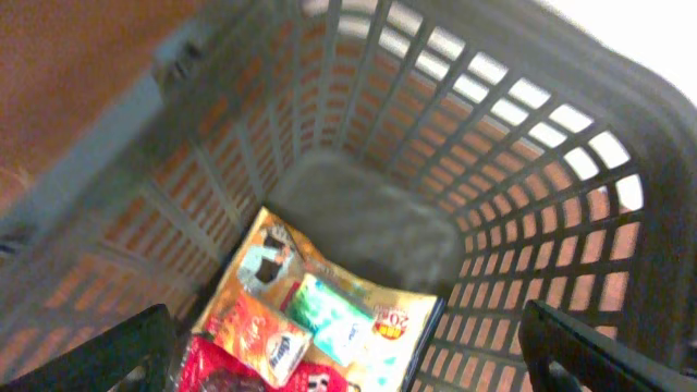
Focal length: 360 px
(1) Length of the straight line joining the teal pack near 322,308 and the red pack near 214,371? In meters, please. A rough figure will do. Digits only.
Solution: 0.11
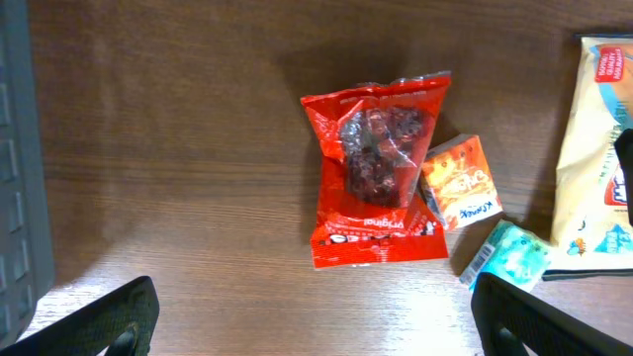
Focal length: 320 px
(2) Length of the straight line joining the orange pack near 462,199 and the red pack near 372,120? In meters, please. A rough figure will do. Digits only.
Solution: 0.11
